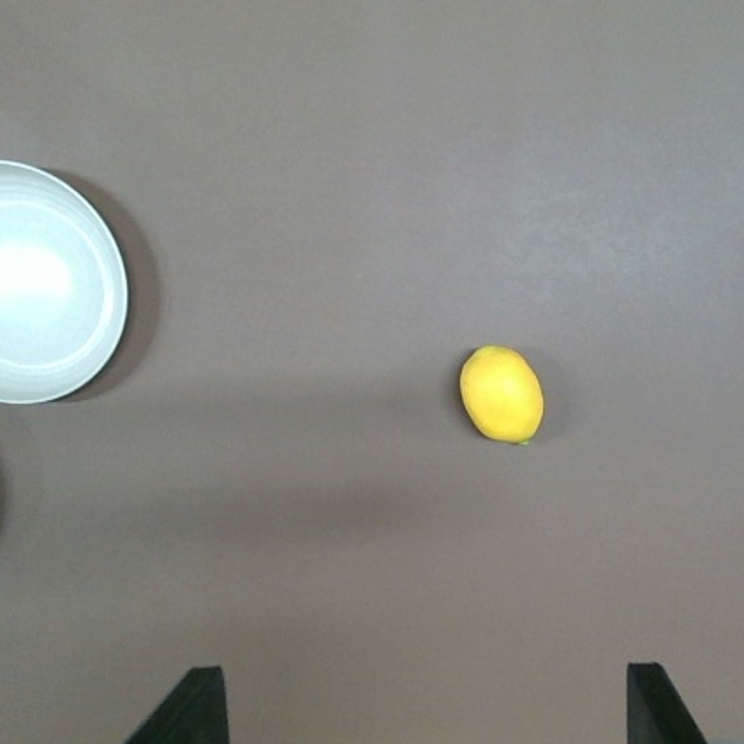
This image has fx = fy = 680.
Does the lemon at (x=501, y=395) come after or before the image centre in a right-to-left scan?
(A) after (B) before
B
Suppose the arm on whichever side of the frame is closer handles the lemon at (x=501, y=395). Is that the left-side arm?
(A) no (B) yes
A
